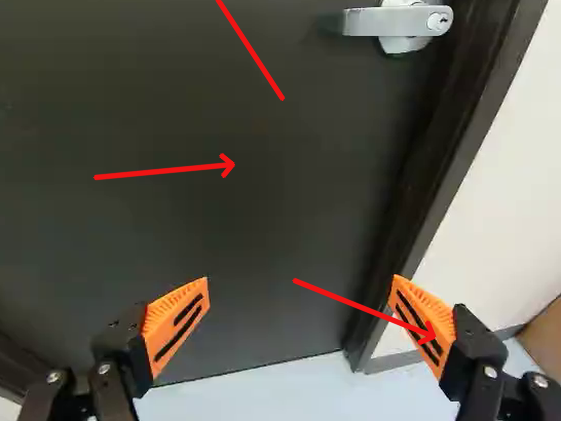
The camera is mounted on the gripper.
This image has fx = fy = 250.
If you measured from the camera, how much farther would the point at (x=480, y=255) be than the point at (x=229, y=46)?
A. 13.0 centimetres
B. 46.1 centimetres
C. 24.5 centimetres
C
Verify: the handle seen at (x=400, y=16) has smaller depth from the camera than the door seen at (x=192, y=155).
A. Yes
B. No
A
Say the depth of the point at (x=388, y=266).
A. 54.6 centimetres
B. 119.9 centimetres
A
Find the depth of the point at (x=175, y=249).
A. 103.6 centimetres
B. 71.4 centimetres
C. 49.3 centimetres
C
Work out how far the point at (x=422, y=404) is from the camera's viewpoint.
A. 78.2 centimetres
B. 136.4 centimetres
A
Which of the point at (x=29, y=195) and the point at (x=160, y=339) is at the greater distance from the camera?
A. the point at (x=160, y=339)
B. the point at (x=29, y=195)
B
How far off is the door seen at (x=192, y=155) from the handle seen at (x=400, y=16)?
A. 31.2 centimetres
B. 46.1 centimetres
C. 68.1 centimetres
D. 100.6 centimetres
A
